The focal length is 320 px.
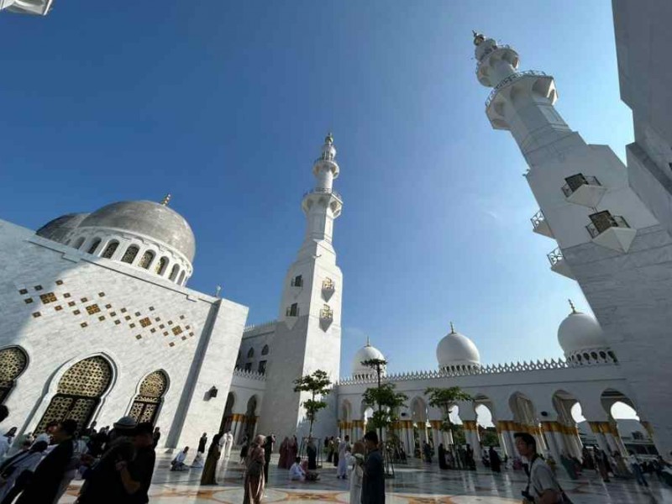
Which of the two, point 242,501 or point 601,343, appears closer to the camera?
point 242,501

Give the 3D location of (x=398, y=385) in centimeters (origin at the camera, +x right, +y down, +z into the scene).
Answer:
(436, 928, 2206)

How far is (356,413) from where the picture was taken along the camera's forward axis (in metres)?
22.0

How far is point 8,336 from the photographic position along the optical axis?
10.7 meters

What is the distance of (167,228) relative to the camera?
19938 millimetres

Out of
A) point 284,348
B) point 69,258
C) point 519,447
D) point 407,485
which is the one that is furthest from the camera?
point 284,348

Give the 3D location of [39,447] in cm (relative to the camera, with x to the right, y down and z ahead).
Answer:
(-294, 193, 313)

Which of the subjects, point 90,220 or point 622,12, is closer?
point 622,12

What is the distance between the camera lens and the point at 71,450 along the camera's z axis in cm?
267

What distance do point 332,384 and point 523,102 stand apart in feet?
71.1

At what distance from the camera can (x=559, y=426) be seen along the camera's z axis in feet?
55.2

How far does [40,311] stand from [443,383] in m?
20.6

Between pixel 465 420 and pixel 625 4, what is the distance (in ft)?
65.4

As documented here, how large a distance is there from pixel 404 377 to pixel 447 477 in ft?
36.5

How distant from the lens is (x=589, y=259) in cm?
1259

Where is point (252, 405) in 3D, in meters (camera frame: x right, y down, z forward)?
(-6.03, 11.06, 22.84)

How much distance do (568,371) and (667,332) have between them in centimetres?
751

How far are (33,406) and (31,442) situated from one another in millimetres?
3432

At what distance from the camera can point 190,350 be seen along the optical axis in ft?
49.4

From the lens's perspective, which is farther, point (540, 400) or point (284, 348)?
point (284, 348)

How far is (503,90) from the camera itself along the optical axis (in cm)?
1853

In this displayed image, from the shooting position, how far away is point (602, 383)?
51.7ft

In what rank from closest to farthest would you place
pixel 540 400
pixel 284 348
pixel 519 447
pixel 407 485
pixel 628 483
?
pixel 519 447 → pixel 407 485 → pixel 628 483 → pixel 540 400 → pixel 284 348
